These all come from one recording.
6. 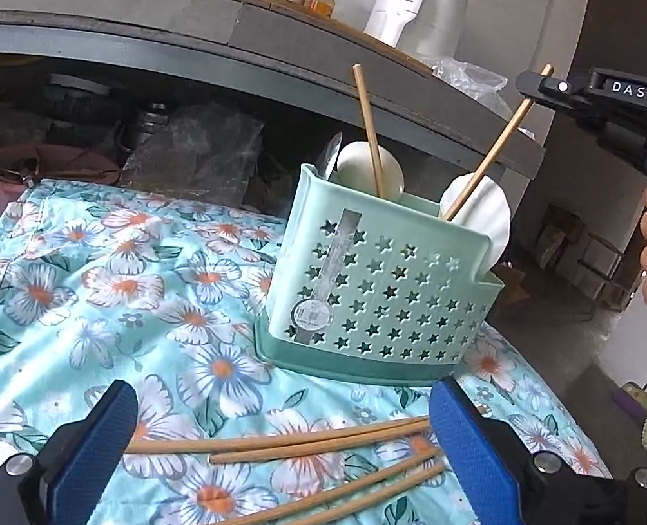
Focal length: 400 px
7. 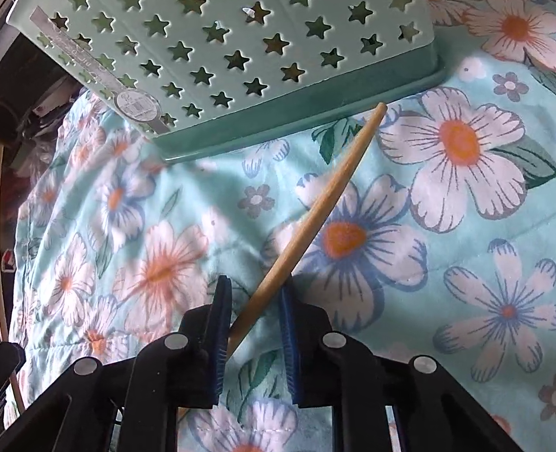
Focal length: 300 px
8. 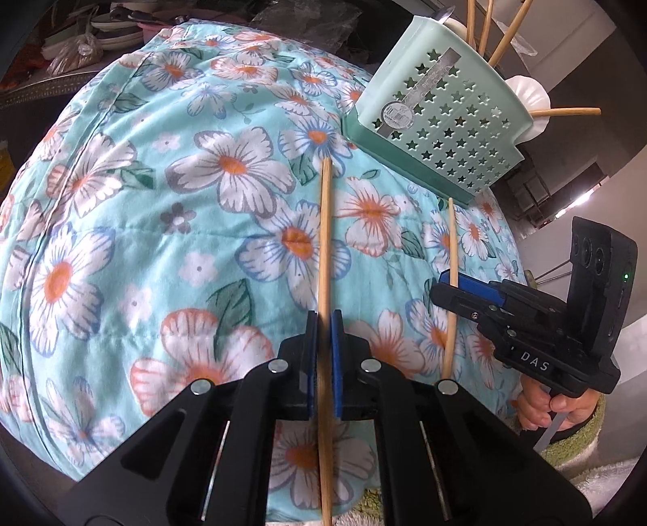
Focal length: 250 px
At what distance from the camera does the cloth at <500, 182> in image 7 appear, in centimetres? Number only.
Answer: 9.2
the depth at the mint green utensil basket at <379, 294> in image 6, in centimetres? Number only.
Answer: 27.3
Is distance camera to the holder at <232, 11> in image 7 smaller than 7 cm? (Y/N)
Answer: N
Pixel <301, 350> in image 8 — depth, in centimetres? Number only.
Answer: 9.2
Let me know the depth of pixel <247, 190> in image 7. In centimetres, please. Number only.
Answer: 14.5
